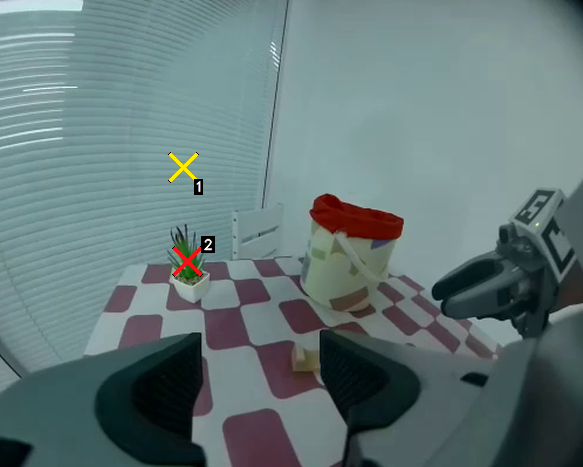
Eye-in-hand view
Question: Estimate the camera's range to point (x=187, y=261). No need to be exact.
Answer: 0.27 meters.

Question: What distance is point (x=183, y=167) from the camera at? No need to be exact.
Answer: 0.47 meters.

